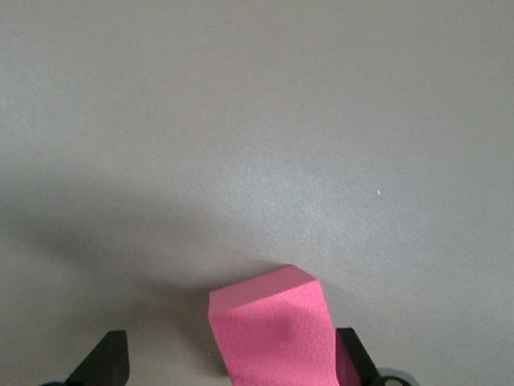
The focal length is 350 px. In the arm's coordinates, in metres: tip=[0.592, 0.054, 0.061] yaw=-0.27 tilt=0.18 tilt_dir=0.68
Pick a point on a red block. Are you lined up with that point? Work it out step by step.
Red block: pixel (277, 340)
Where the gripper would land: (231, 322)
Error right in the image ≈ 0.024 m
Error up in the image ≈ -0.011 m
Image right, in the arm's axes = (cos(yaw), sin(yaw)) = (cos(-0.27), sin(-0.27)) = (0.964, -0.267)
Image up, in the arm's axes = (-sin(yaw), cos(yaw)) = (0.267, 0.964)
Move = error right × image right + error up × image up = 0.024 × (0.964, -0.267) + (-0.011) × (0.267, 0.964) = (0.020, -0.017) m
Goal = tip + move = (0.592, 0.054) + (0.020, -0.017) = (0.612, 0.037) m
Distance to move = √(0.020² + (-0.017)²) = 0.026 m
Lined up (within 0.02 m)? 0.026 ≥ 0.02, so no
